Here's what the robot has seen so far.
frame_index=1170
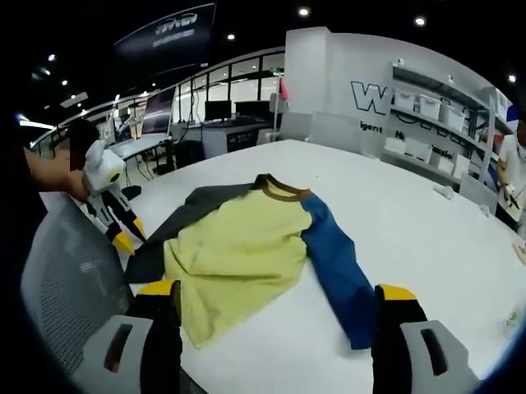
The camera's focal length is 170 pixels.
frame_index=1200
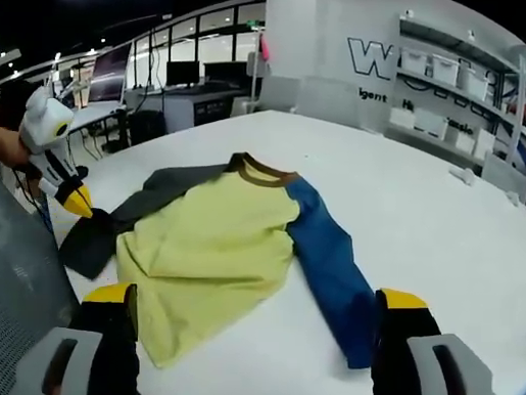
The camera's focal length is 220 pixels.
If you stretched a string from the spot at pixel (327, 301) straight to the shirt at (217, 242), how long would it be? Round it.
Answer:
Around 6 inches.
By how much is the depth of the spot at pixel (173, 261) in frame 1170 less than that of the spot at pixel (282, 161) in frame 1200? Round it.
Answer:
13 inches.
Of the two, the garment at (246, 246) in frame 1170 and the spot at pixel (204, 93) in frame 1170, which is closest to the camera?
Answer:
The garment at (246, 246) in frame 1170.
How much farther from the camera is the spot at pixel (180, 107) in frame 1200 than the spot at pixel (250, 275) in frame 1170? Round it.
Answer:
74 inches.
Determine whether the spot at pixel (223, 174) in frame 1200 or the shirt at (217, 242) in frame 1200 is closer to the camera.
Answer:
The shirt at (217, 242) in frame 1200.
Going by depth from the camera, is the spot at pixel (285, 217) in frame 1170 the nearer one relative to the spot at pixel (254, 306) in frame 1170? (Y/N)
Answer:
N.
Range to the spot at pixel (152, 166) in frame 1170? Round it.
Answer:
Around 122 inches.
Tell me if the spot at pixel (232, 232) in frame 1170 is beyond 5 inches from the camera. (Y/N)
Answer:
Y.
